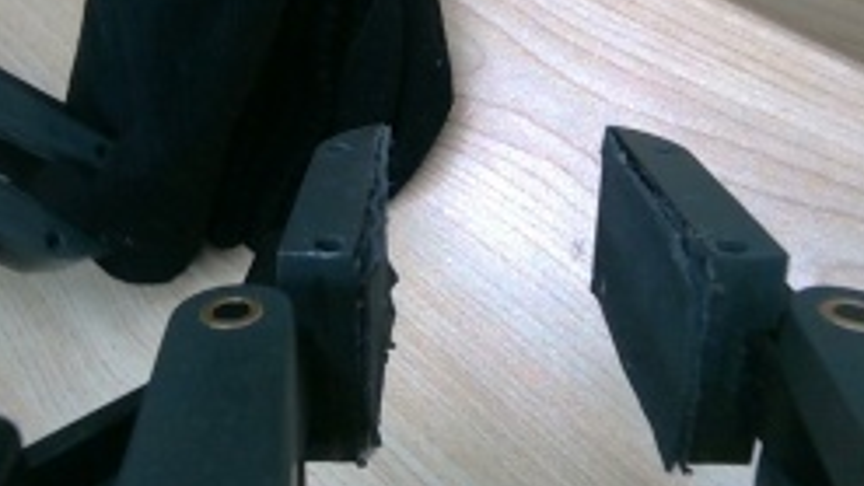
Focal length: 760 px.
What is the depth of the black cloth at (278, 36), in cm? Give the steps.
Actual size ≈ 7.7 cm
Edge pixels: (82, 36), (442, 36)
Size in the image = 442 - 82 = 360 px
Depth = focal length × actual size / size in the image = 760 × 7.7 / 360 = 16.3 cm
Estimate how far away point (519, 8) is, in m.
0.180
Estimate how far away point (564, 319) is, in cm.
14.8
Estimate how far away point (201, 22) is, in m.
0.151
